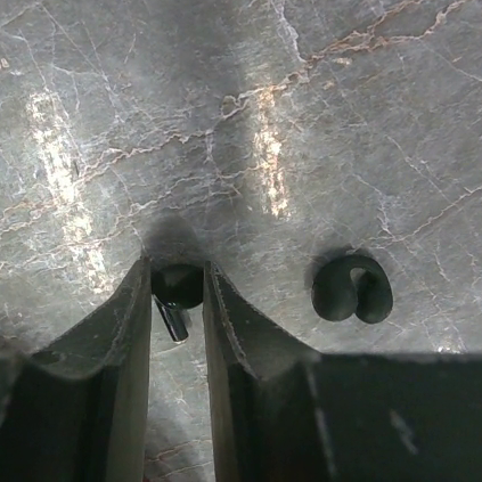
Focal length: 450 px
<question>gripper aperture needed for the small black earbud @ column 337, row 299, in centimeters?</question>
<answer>2.5cm</answer>
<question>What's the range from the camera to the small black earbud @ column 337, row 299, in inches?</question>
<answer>5.5in</answer>
